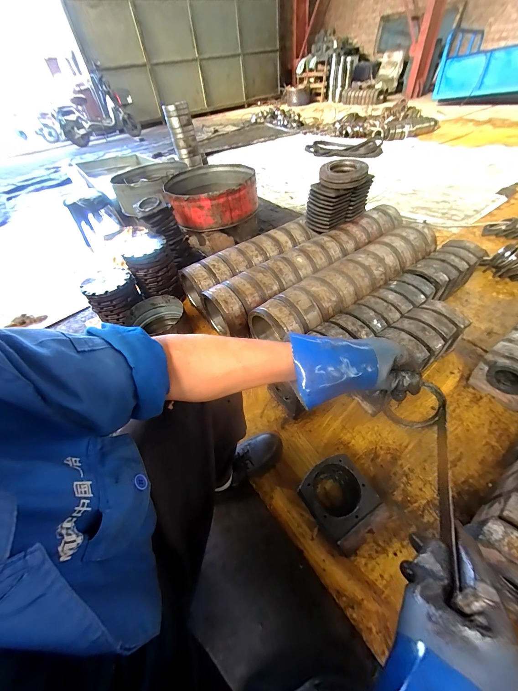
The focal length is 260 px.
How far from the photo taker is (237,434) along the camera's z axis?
47.2 cm

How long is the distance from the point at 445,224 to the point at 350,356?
1742 millimetres

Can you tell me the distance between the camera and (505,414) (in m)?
0.798

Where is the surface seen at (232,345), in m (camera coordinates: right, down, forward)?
(-0.037, 0.000, 0.361)

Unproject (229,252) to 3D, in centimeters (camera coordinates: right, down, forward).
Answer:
(-13.5, -42.0, 116.0)

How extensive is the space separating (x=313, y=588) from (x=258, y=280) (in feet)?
3.141

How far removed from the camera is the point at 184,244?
4.520 feet

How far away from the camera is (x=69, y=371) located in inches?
9.53

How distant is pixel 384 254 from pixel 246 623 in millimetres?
1244

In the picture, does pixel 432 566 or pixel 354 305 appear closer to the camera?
pixel 432 566

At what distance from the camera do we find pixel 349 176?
1.067 meters

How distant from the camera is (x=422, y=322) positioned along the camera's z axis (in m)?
0.863

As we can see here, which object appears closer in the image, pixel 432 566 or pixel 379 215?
pixel 432 566

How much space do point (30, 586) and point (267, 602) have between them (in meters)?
0.641

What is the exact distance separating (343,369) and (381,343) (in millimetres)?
74

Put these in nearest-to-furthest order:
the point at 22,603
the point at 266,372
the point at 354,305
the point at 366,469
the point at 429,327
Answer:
the point at 22,603
the point at 266,372
the point at 366,469
the point at 429,327
the point at 354,305

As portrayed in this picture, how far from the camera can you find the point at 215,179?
5.125 feet

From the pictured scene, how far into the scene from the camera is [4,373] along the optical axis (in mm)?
196

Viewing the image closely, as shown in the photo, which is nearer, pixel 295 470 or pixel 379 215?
pixel 295 470

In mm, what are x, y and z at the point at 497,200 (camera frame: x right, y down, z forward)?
(1547, -943, 1663)

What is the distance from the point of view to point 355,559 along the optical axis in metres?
0.616

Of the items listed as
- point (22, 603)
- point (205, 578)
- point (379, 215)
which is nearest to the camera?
point (22, 603)

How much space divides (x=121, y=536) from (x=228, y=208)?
1431 millimetres
